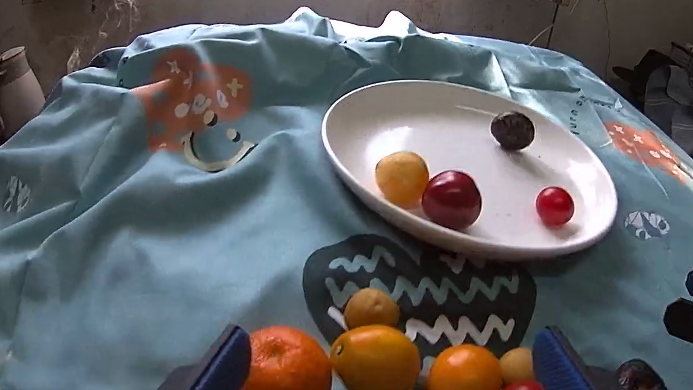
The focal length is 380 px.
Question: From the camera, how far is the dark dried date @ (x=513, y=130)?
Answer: The depth is 0.350 meters.

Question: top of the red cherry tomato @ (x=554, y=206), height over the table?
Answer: It reaches 0.023 meters.

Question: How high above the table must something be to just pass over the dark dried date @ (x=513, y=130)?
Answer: Its top is 0.025 meters up.

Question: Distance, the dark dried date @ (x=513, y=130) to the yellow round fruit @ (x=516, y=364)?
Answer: About 0.241 meters.

